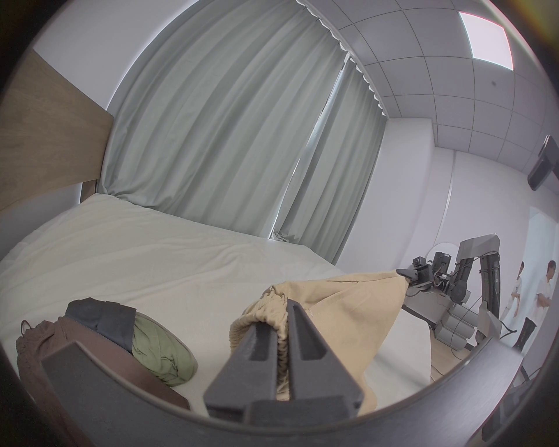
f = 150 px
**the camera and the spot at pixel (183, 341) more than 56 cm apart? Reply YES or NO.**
NO.

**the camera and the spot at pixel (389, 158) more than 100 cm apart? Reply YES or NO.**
YES.

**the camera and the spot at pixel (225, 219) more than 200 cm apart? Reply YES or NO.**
NO.

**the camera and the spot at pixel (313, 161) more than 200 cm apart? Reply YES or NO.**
NO.

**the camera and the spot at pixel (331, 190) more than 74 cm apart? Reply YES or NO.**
YES.

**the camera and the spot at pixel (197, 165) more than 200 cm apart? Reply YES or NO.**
NO.

